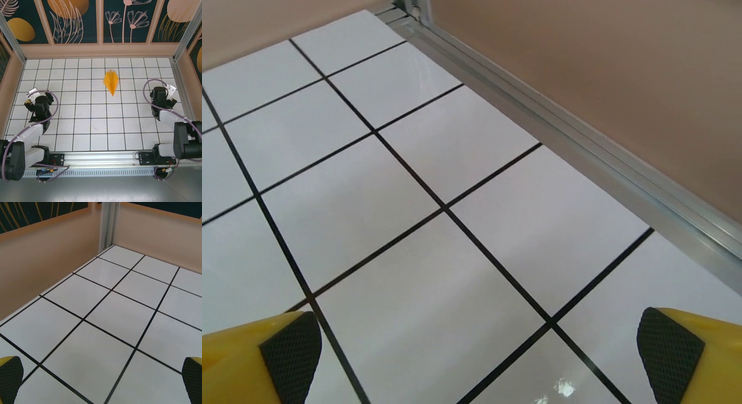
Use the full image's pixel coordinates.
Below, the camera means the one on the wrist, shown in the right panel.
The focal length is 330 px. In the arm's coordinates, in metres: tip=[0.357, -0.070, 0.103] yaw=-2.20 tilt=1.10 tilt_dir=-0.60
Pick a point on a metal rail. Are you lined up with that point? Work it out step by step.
Metal rail: pixel (574, 143)
Where the gripper would land if lowered straight down: (491, 382)
Error right in the image ≈ 0.073 m
Error up in the image ≈ 0.165 m
Image right, in the arm's axes = (cos(yaw), sin(yaw)) = (cos(-2.20), sin(-2.20)) = (-0.589, -0.808)
Image up, in the arm's axes = (-sin(yaw), cos(yaw)) = (0.808, -0.589)
Move = error right * image right + error up * image up = 0.073 * (-0.589, -0.808) + 0.165 * (0.808, -0.589) = (0.090, -0.156) m
Goal = tip + move = (0.357, -0.070) + (0.090, -0.156) = (0.447, -0.226) m
Distance to move = sqrt(0.090^2 + (-0.156)^2) = 0.180 m
Lined up (within 0.02 m)? 0.180 >= 0.02, so no
